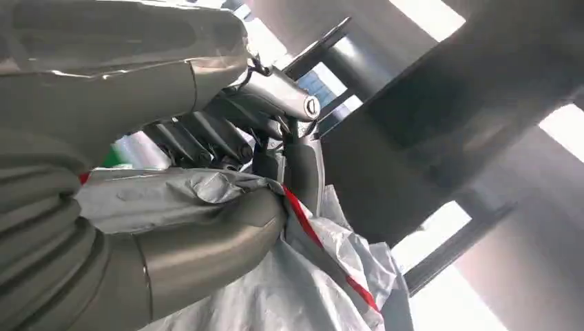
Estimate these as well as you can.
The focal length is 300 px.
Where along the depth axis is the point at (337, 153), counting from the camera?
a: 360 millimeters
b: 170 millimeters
a

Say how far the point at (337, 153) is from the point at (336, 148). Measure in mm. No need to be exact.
6 millimeters

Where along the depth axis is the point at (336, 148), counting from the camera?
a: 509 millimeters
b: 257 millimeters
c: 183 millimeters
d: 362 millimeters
d

